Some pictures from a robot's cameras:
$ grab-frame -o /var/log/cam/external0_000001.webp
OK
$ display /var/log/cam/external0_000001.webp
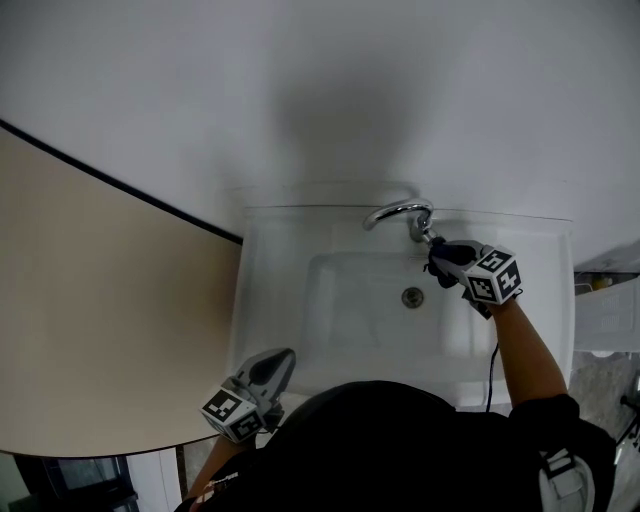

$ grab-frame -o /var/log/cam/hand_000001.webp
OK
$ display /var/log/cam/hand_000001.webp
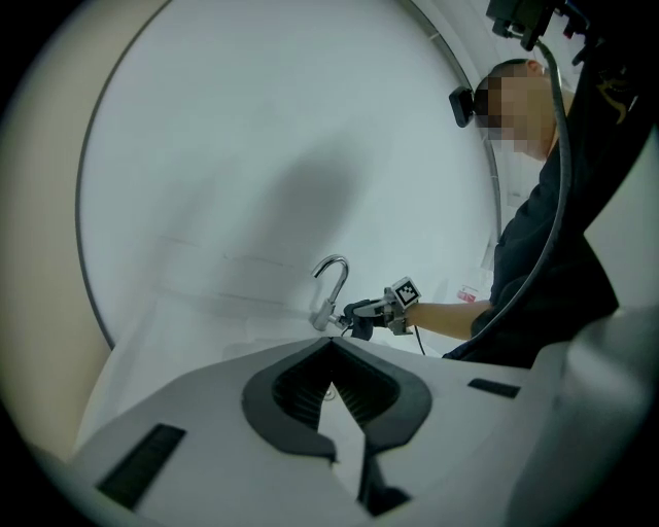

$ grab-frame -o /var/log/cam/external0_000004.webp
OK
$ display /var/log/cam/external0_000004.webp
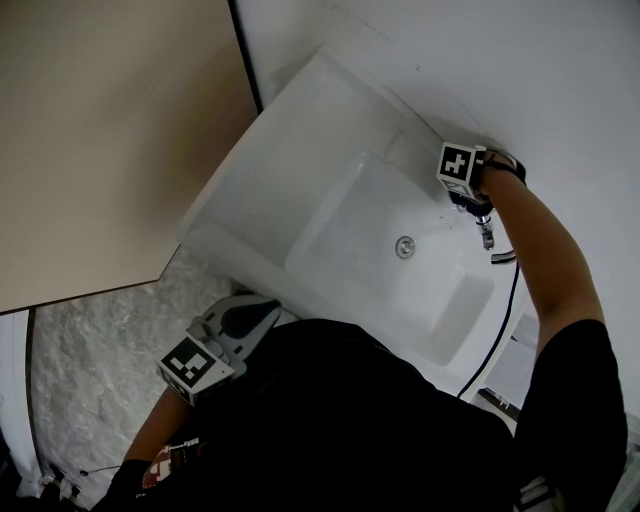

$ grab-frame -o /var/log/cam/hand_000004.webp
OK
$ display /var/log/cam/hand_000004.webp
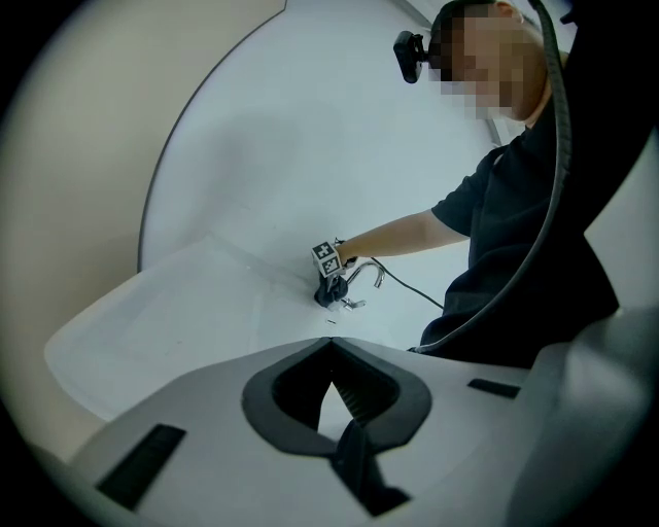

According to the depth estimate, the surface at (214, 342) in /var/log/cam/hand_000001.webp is 0.298 m from the camera.
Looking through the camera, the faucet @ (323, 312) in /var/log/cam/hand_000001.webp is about 0.508 m away.
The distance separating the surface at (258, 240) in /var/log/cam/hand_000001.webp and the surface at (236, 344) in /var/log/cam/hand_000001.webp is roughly 0.278 m.
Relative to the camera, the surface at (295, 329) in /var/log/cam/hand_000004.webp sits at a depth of 0.490 m.
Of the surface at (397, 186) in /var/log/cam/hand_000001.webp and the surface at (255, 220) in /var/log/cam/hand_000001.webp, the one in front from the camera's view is the surface at (255, 220) in /var/log/cam/hand_000001.webp.
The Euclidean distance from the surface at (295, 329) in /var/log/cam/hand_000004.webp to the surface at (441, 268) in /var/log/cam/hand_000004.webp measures 0.989 m.
